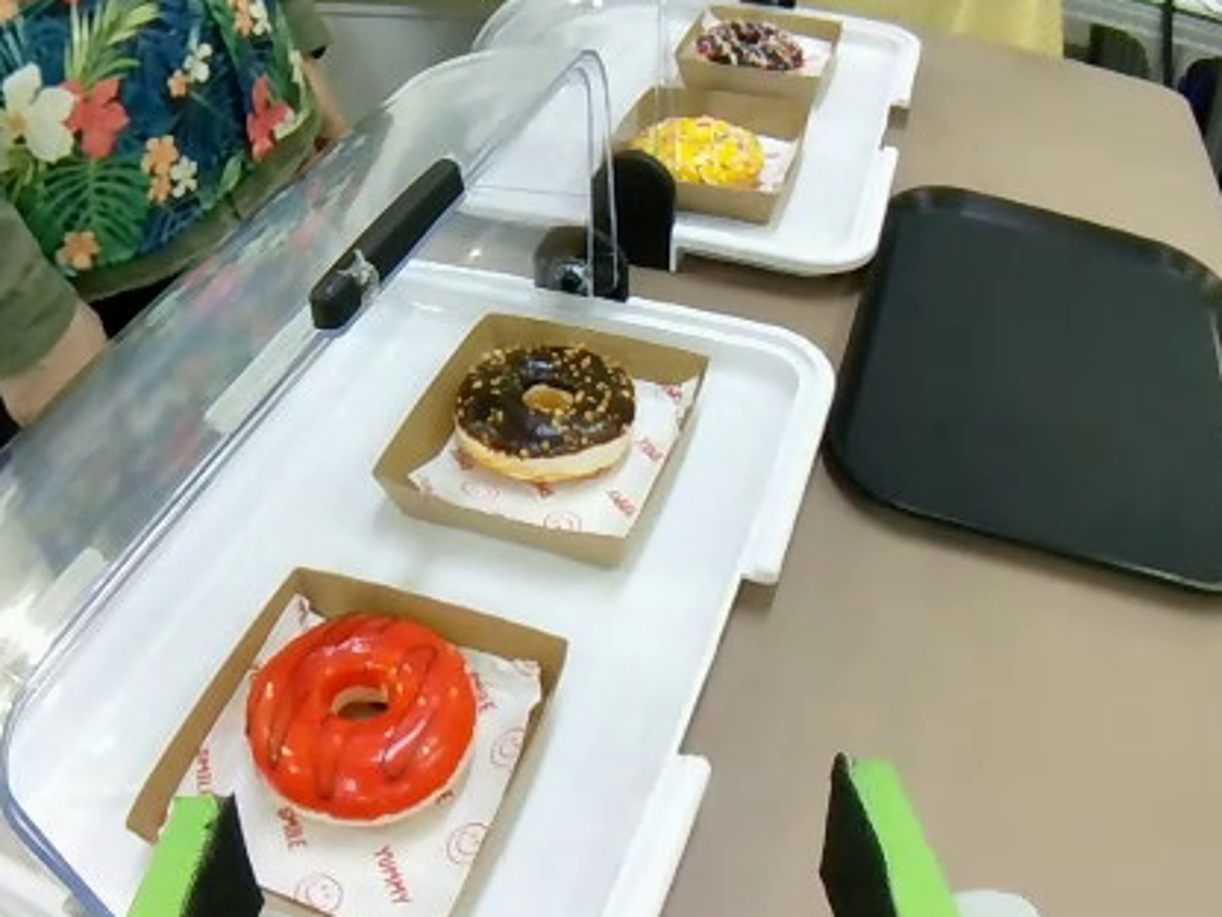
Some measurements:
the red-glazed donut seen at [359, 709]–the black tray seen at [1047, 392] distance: 43.6 cm
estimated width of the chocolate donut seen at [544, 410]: 9.1 cm
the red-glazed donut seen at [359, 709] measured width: 9.3 cm
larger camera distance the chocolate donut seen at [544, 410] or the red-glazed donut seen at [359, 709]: The chocolate donut
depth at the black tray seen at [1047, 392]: 56.1 cm
